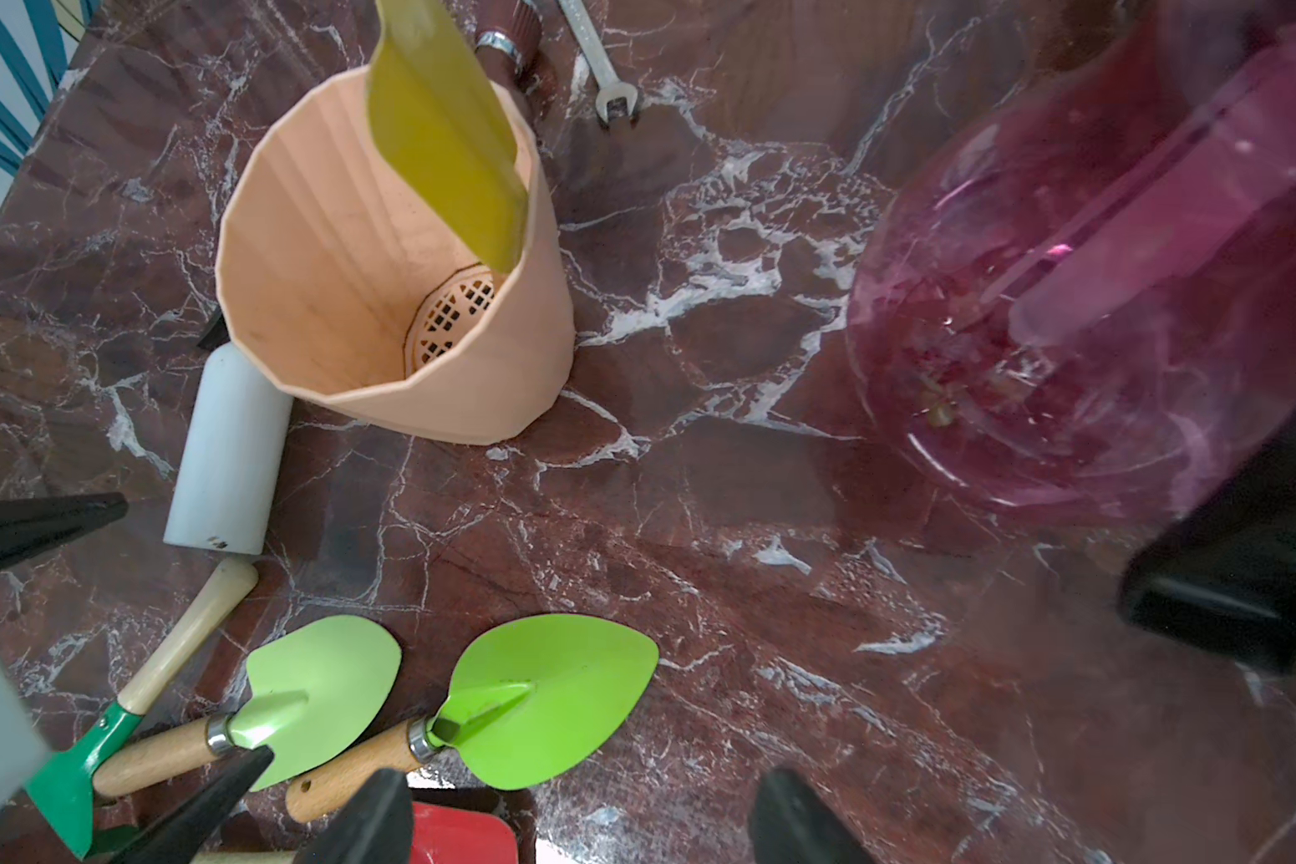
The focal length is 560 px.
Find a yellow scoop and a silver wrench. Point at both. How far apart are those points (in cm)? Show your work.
Yellow scoop: at (439, 127), depth ≈ 15.7 cm
Silver wrench: at (618, 96), depth ≈ 33.8 cm
Difference in the image plane ≈ 13.7 cm
Depth difference = 33.8 − 15.7 = 18.1 cm
Straight-line distance = √(difference in the image plane² + depth difference²) = √(13.7² + 18.1²) = 22.7 cm
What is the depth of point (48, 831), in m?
0.336
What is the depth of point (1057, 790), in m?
0.231
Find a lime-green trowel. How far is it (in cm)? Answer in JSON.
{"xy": [551, 678], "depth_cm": 26.6}
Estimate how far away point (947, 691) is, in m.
0.246
